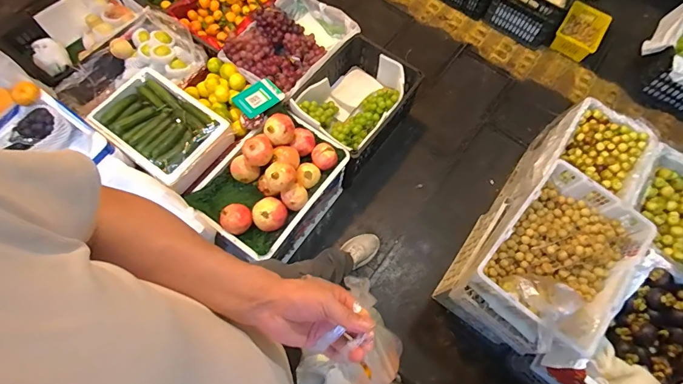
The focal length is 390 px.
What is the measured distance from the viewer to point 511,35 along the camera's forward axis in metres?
2.090

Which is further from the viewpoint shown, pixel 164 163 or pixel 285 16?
pixel 285 16

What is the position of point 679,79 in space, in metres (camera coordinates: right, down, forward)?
(1.539, -0.513, 1.767)

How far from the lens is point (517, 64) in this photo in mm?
2005

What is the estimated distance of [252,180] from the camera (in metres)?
1.351

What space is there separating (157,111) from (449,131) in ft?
4.015

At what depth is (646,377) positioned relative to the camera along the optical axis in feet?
3.476

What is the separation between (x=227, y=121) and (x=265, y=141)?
0.544 ft

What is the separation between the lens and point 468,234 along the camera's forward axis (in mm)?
1585

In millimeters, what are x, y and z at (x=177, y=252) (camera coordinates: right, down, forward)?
(-175, 65, 414)

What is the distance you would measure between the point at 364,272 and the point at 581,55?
1.614 metres

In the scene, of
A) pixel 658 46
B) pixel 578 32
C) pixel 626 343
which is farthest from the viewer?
pixel 578 32

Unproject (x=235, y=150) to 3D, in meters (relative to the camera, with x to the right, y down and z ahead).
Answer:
(-0.374, -0.147, 1.368)

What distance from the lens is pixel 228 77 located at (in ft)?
4.872

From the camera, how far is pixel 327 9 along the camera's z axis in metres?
1.674

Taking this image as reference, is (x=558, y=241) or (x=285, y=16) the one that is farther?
(x=285, y=16)

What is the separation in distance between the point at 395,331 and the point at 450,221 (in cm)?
50.2

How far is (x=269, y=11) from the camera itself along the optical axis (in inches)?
62.05

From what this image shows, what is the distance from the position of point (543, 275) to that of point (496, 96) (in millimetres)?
1044

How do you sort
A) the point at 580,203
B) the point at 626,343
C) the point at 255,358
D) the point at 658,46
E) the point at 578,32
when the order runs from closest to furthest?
the point at 255,358, the point at 626,343, the point at 580,203, the point at 658,46, the point at 578,32

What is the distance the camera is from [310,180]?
131.6 cm

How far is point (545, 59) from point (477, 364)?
158.3cm

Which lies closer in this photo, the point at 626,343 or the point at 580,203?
the point at 626,343
